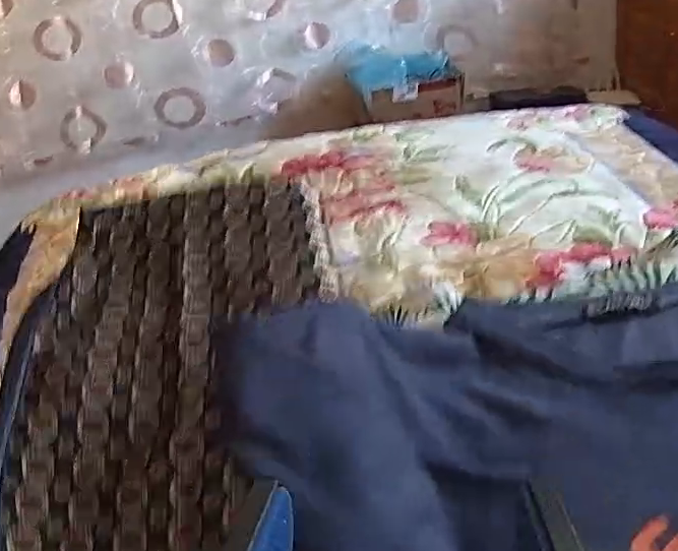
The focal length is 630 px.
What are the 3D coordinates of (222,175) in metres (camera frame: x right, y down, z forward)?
(-0.240, -0.207, 1.266)

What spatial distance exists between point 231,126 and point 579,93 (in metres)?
1.189

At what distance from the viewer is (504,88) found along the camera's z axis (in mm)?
2015

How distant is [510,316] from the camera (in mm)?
363

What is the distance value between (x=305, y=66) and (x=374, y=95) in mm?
267

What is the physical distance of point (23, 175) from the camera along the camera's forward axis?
1.861 meters

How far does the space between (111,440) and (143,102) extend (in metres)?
1.792

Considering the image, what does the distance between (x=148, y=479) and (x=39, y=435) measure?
0.199 ft

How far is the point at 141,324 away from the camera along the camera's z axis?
11.66 inches

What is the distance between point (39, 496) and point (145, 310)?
11.4cm

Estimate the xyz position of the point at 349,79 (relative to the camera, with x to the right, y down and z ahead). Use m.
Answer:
(0.023, -0.613, 1.905)

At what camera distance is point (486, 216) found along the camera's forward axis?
1024 millimetres

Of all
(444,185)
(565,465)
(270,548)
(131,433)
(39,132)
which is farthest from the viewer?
(39,132)

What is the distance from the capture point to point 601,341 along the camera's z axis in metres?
0.340

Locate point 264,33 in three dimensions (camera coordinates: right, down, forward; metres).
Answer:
(-0.237, -0.743, 1.820)

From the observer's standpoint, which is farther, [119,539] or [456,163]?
[456,163]

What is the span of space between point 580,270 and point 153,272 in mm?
684

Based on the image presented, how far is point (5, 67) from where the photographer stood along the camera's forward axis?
167.2 cm

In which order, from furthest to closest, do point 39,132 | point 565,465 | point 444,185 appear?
1. point 39,132
2. point 444,185
3. point 565,465

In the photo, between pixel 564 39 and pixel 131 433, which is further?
pixel 564 39

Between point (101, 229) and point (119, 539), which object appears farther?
point (101, 229)

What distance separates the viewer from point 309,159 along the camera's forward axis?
1280 mm

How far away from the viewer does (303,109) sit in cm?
196.3
